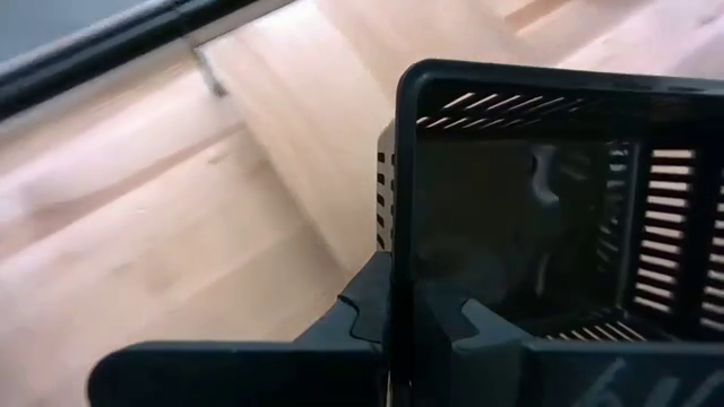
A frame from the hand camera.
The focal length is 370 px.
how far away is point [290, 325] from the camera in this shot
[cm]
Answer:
24.3 cm
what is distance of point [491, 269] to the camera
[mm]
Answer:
177 mm
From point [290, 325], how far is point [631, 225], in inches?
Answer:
8.2 in
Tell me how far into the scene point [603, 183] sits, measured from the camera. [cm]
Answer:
18.5 cm
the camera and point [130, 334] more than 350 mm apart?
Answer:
No
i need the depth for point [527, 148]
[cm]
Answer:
17.5 cm
